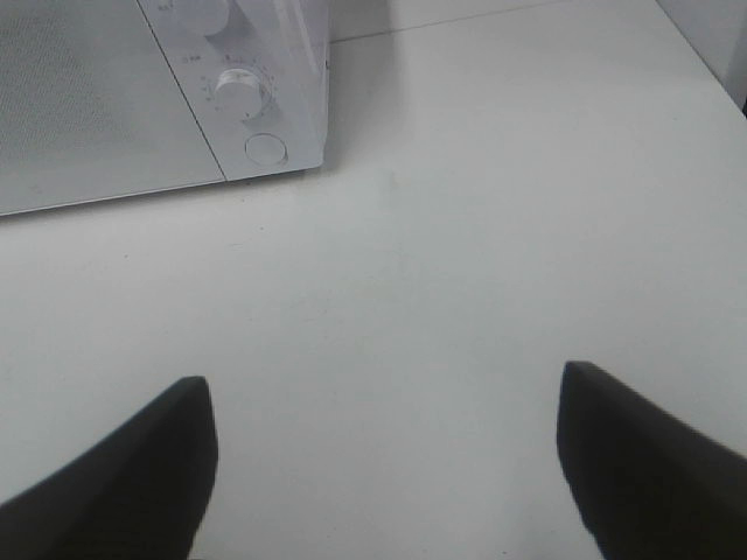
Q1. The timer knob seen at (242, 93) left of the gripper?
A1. yes

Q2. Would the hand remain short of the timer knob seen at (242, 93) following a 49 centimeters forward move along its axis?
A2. no

